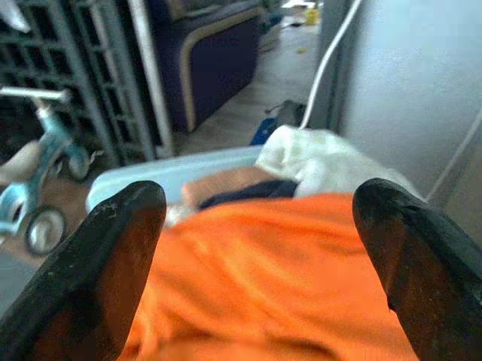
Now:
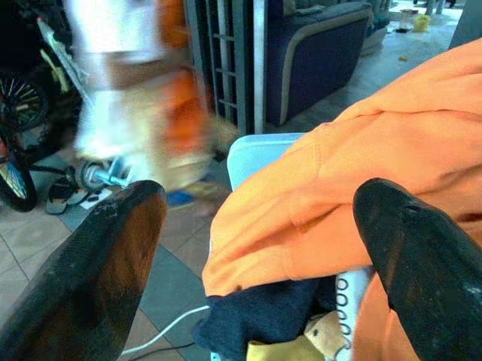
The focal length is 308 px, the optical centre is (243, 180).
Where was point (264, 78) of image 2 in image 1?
[161, 87]
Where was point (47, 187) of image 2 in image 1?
out of view
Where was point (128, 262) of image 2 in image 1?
on the gripper
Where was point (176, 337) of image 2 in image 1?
out of view
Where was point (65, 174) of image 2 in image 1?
out of view
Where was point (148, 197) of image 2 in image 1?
on the gripper
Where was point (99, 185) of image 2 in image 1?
out of view
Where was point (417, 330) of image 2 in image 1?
on the gripper
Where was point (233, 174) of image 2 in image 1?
hidden
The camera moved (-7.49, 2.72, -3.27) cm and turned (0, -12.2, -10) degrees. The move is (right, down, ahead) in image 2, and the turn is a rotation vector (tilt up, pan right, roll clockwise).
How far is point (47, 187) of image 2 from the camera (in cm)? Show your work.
Same point in image 1: out of view, so can't triangulate
Estimated depth ≈ 115.9 cm
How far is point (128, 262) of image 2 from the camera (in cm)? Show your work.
Same point in image 1: it moves with the camera, so can't triangulate
Estimated depth ≈ 7.3 cm
